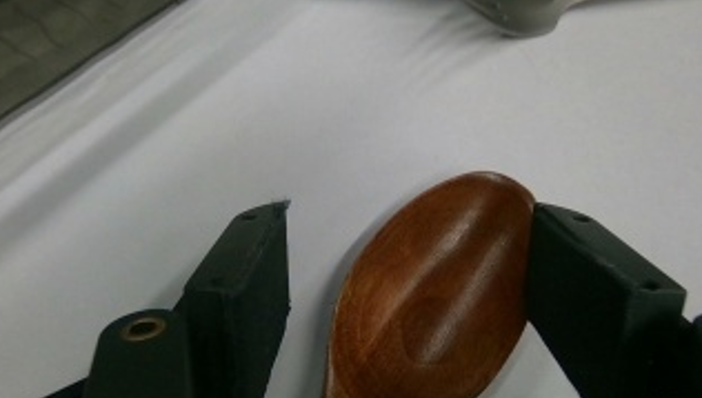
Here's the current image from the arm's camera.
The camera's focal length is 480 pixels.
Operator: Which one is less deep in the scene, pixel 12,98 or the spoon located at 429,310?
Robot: the spoon located at 429,310
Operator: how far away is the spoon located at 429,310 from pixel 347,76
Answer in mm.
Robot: 89 mm
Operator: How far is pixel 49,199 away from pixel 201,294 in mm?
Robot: 84 mm
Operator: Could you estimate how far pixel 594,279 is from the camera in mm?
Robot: 73 mm
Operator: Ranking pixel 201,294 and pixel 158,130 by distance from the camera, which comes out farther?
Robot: pixel 158,130
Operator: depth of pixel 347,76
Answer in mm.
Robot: 153 mm
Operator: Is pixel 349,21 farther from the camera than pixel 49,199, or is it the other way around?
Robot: pixel 349,21
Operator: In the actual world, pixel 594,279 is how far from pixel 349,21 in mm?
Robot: 122 mm
